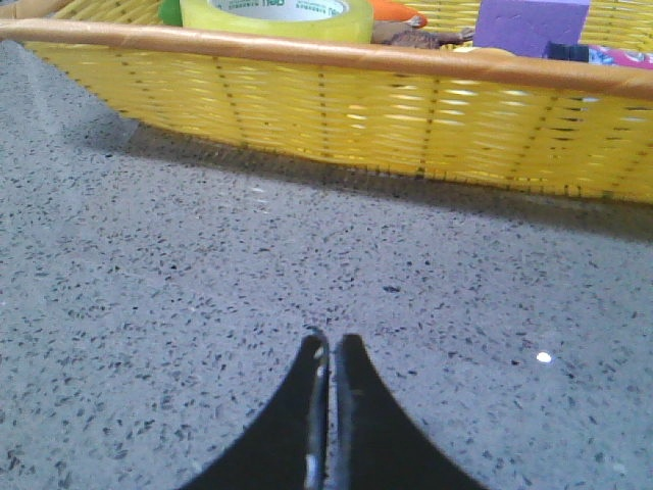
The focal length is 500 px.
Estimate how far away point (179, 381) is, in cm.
15.9
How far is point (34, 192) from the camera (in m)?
0.234
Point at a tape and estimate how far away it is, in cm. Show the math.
Pixel: (324, 20)
Endpoints: (183, 21), (372, 21)
Size in the image = 372 − 183 = 189 px
Real size ≈ 10.7 cm
Distance = focal length × real size / size in the image = 500 × 10.7 / 189 = 28.3 cm
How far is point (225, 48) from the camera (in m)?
0.198
